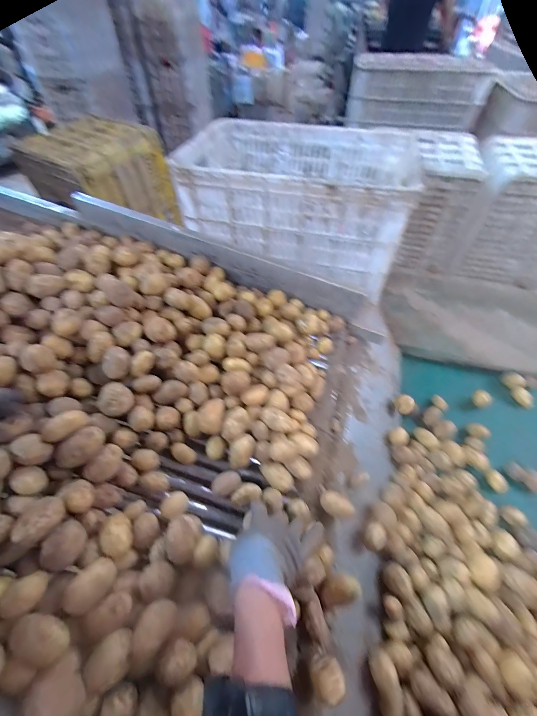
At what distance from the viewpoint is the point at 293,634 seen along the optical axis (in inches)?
16.57

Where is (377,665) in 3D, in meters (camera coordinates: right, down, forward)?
(0.165, 0.467, 0.446)

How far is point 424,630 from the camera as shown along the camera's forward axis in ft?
1.598

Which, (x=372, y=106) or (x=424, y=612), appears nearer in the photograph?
(x=424, y=612)

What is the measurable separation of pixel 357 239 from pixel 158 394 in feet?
1.704

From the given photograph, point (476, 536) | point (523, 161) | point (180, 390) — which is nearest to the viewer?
point (180, 390)

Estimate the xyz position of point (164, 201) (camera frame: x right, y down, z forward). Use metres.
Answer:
(-0.372, -0.557, 1.047)

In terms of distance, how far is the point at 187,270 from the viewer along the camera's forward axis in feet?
2.163

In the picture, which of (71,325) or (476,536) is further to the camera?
(476,536)

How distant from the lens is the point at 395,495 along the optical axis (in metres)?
0.611

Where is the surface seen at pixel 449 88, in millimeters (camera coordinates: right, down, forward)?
(686, -1024, 1115)

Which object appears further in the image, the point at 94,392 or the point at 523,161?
the point at 523,161

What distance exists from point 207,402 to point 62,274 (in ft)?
1.218

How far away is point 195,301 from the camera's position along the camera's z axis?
613mm

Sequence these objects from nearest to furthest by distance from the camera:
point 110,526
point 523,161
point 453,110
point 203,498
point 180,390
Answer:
point 110,526 → point 203,498 → point 180,390 → point 523,161 → point 453,110

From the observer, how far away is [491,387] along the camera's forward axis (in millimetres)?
857

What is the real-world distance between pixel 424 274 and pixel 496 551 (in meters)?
0.770

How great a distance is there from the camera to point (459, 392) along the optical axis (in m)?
0.826

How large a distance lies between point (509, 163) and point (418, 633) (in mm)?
1122

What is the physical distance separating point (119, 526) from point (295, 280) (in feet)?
1.897

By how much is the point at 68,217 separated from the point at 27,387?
0.481 metres

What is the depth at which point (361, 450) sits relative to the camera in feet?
2.055

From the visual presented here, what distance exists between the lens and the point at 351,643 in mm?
452
